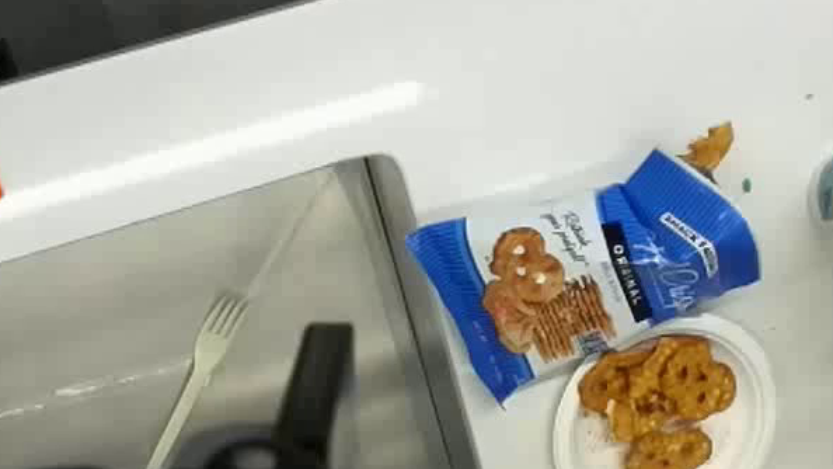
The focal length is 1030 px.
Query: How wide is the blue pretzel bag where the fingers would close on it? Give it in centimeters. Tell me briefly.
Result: The blue pretzel bag: about 8.7 centimetres.
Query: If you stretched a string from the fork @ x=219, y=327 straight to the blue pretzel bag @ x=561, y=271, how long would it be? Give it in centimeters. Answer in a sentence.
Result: It's about 31.3 centimetres.
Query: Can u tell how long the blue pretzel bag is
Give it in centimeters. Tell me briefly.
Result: 16.1 centimetres.
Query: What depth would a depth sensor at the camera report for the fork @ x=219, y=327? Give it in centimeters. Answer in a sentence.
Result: It's about 76.6 centimetres away.
